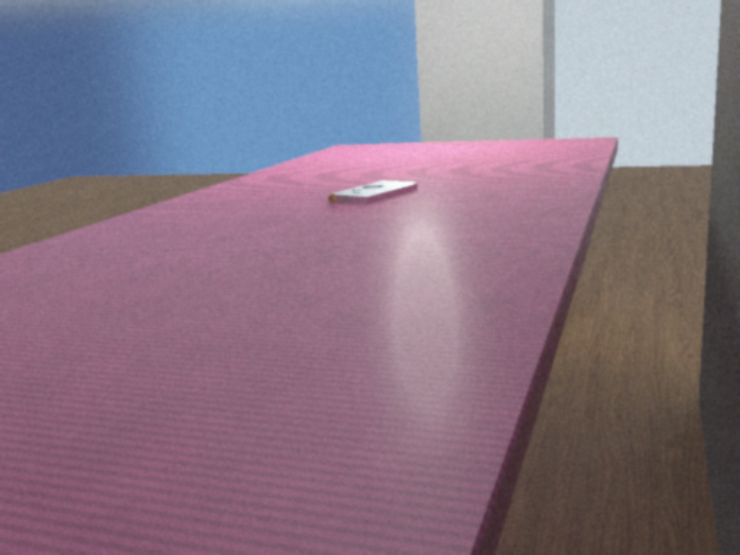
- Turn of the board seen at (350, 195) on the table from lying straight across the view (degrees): 51
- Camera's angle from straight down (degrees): 74
